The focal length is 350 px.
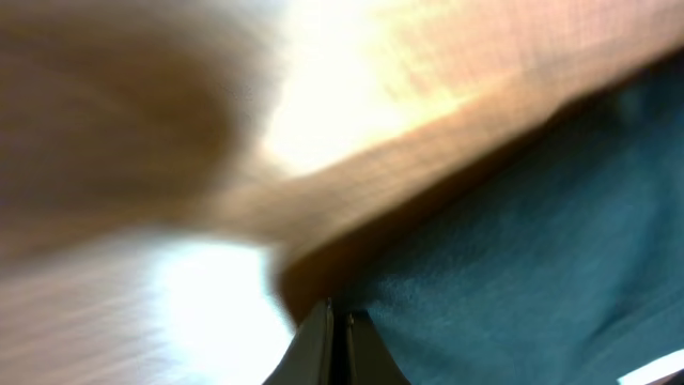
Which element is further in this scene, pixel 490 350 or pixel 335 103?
pixel 490 350

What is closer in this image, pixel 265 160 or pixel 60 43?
pixel 60 43

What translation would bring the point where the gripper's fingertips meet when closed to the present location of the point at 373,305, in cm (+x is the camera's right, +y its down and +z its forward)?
(1.2, 0.7, 3.2)

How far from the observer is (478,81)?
0.12 metres

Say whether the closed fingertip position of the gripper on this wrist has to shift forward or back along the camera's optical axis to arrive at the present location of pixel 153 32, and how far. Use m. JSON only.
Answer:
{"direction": "back", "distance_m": 0.020}

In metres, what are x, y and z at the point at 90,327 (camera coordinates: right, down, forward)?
(-0.070, 0.037, 0.095)

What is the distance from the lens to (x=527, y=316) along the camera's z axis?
0.17 metres

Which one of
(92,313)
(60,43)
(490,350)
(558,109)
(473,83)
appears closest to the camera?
(60,43)

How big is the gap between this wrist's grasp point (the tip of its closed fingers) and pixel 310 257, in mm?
26

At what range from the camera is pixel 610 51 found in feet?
0.45

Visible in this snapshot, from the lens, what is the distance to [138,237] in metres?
0.09

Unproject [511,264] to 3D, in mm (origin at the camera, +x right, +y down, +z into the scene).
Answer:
(70, 30, 144)

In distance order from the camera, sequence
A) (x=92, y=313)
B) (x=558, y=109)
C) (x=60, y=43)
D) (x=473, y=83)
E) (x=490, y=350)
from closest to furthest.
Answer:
(x=60, y=43)
(x=92, y=313)
(x=473, y=83)
(x=558, y=109)
(x=490, y=350)

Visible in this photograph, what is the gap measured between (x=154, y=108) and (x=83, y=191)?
2.6 centimetres

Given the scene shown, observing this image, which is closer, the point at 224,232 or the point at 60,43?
the point at 60,43

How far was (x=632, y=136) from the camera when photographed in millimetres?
145

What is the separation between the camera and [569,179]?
14.1cm

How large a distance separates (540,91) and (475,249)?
6.4cm

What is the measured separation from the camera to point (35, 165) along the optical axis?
0.08 m

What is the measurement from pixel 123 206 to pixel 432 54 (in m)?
0.10

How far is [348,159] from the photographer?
4.24 inches

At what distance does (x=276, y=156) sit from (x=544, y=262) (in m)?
0.13

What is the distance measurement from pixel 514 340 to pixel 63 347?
185 mm

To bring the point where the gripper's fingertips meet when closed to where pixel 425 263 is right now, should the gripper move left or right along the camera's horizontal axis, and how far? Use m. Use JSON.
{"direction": "right", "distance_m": 0.031}

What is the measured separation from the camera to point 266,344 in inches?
4.83

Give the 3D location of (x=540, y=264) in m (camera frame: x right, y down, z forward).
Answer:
(0.087, 0.032, 0.153)

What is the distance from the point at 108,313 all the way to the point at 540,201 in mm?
154
